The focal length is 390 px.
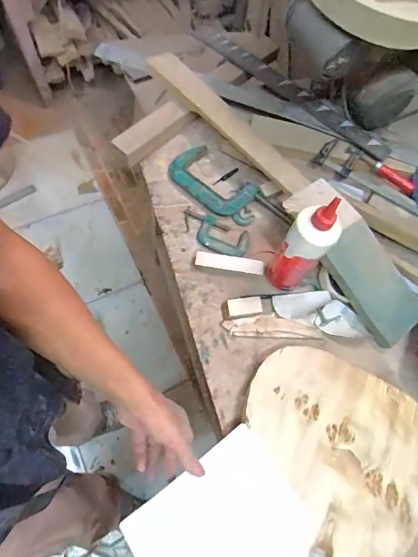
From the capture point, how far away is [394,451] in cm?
55.1

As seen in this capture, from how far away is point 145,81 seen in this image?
1210 millimetres

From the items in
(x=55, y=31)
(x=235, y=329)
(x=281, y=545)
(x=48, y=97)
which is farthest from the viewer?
(x=48, y=97)

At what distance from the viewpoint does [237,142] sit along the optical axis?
2.340ft

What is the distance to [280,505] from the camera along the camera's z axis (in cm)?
50.5

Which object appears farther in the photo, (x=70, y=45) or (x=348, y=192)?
(x=70, y=45)

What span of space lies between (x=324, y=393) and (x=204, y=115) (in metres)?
0.54

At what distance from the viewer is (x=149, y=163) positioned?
2.444 feet

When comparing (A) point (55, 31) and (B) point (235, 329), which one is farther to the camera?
(A) point (55, 31)

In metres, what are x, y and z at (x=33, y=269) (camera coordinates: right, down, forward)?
(-0.175, -0.009, 0.382)

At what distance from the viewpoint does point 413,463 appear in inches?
21.62

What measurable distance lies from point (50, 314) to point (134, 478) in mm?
929

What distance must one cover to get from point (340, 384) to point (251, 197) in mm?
369

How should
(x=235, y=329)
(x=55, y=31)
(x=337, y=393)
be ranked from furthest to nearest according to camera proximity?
1. (x=55, y=31)
2. (x=235, y=329)
3. (x=337, y=393)

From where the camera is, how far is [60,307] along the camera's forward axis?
404 mm

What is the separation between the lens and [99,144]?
5.231 ft

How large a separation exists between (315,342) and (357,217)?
0.23m

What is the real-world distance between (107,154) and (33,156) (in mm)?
279

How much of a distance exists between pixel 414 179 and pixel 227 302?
1.530 feet

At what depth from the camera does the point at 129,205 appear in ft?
4.92

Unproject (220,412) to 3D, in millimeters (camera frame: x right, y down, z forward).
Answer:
(17, 208, 595)

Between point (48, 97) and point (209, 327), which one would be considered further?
point (48, 97)

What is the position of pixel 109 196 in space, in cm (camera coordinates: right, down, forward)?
(-39.1, -32.4, 152.0)
